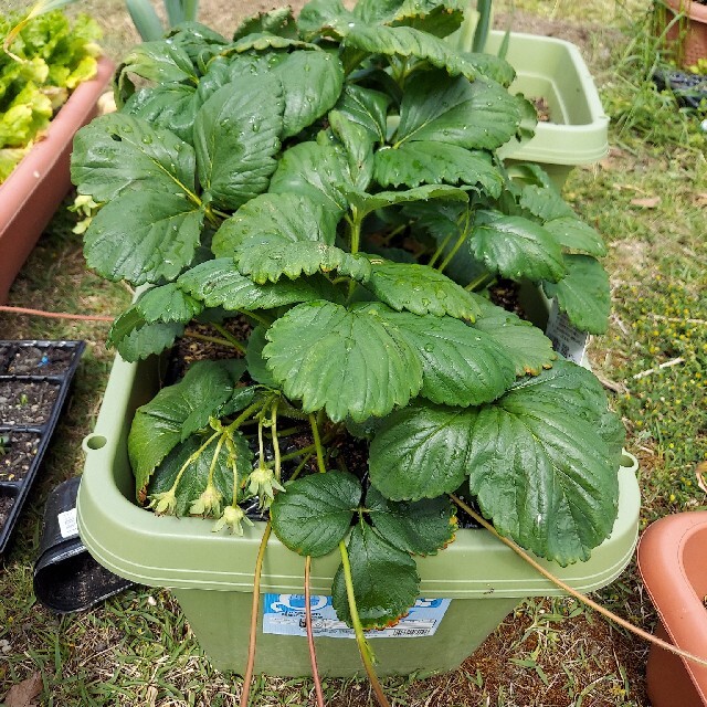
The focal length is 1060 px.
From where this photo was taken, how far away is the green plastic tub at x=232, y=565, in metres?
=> Approximately 0.598 metres.
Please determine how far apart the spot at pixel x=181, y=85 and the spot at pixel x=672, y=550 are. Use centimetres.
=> Approximately 44.4 centimetres.
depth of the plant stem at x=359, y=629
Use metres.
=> Approximately 0.569 metres.
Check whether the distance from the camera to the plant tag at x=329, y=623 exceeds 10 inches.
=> Yes.
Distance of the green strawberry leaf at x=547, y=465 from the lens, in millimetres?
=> Approximately 570 millimetres.
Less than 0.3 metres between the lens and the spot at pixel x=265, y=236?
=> No.
